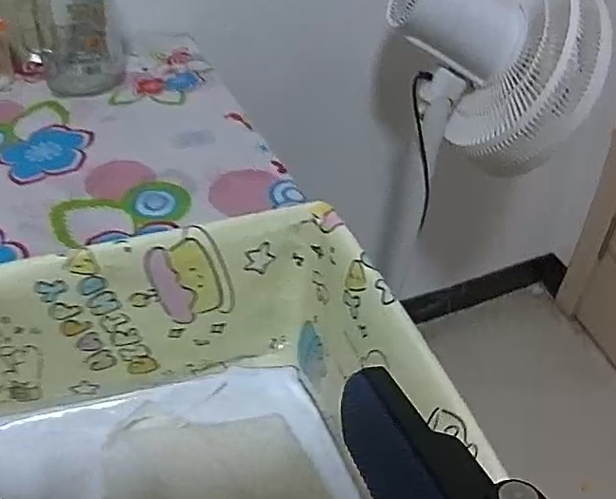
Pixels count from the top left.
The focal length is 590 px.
Please determine how far apart pixel (438, 261) and pixel (33, 196) are. Answer in mm. Number only. 922
What is the direct line distance between pixel (354, 76) and pixel (561, 494)? Answer in mm. Number only. 881
Where in the image do you see the box, and how far from the camera (in mm)? (94, 315), 224mm
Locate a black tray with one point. Black tray not visible.
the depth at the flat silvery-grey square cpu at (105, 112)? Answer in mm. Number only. Not visible.
